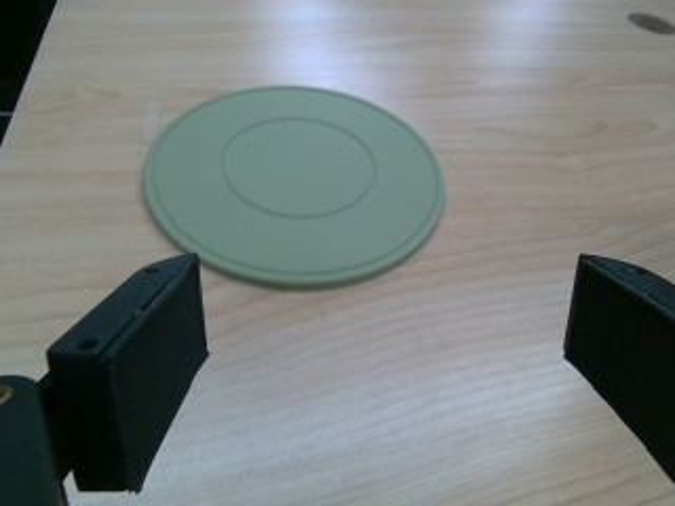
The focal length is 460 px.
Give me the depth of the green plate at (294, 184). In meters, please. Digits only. 0.237
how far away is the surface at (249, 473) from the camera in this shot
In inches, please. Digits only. 6.0
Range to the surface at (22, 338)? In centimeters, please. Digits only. 17.5
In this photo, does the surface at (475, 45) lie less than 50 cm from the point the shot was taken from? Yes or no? yes
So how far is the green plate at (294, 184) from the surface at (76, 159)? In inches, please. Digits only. 4.5
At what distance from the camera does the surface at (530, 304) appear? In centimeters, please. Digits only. 20.9
